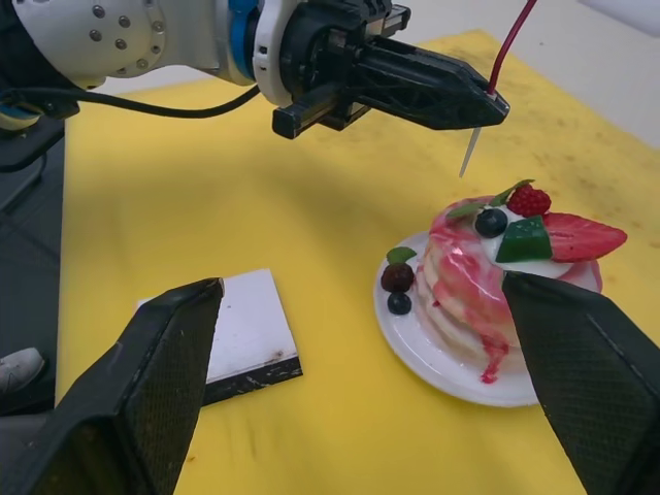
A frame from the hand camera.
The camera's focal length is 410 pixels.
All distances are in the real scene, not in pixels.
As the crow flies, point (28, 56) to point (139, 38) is 5.8 cm.
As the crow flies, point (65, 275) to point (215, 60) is 17.3 cm.
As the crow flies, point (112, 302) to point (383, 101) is 20.3 cm.
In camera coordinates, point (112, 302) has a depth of 25.1 cm.
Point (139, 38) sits 21.6 cm from the camera.
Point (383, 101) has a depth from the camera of 19.8 cm.
